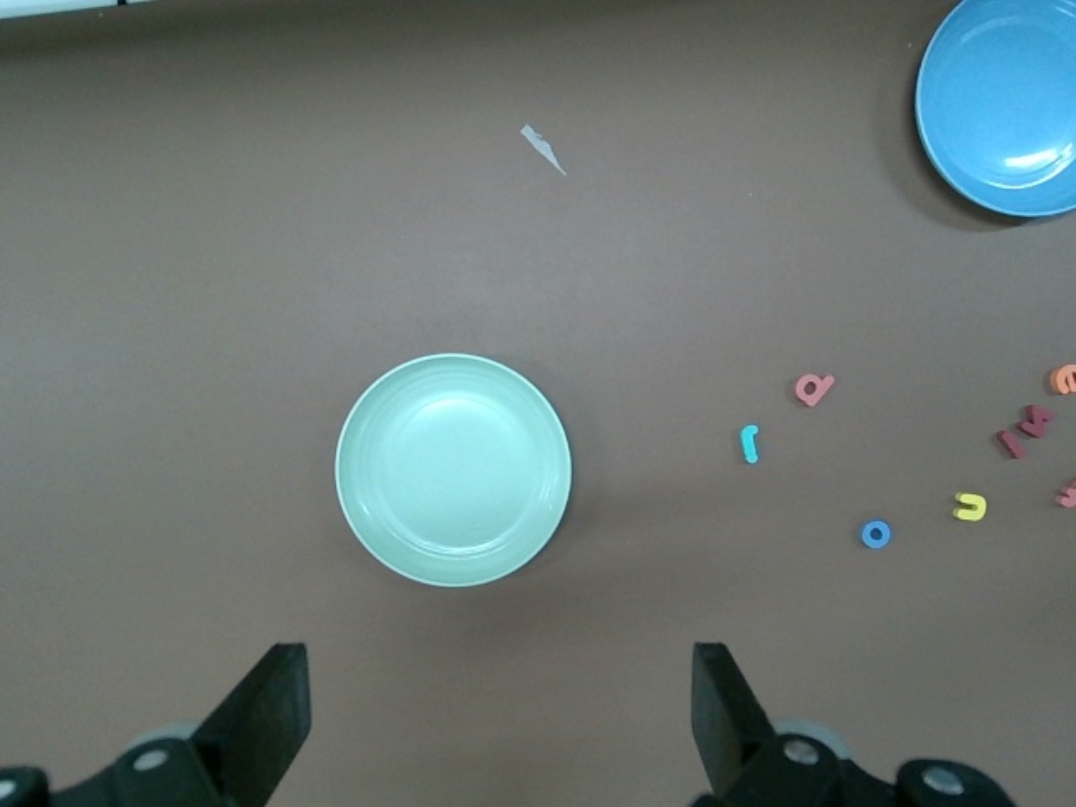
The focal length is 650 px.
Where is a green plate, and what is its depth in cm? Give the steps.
Position in the image: (453, 469)
Edges: (335, 470), (570, 470)
Size in the image = 570 - 335 = 235 px
True size ≈ 19.7 cm
Depth = focal length × true size / size in the image = 650 × 19.7 / 235 = 54.5 cm
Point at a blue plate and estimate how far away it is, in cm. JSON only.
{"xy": [1001, 101], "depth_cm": 55.8}
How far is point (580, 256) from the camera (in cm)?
56.4
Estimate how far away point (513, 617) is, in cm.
57.9
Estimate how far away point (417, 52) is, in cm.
55.4
